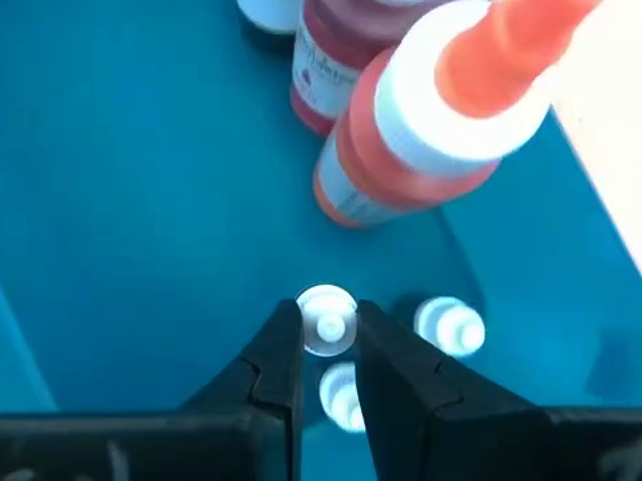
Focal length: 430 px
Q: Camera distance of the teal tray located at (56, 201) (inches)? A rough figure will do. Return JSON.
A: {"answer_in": 6}
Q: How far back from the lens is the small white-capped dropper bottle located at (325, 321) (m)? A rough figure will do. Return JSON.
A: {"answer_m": 0.10}
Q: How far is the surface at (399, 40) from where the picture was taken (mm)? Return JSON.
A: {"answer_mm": 96}
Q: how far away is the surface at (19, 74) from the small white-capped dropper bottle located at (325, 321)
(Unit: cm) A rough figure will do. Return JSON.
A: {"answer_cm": 16}
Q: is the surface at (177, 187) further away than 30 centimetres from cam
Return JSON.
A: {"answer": false}
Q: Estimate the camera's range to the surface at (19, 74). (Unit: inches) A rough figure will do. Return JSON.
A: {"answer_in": 6}
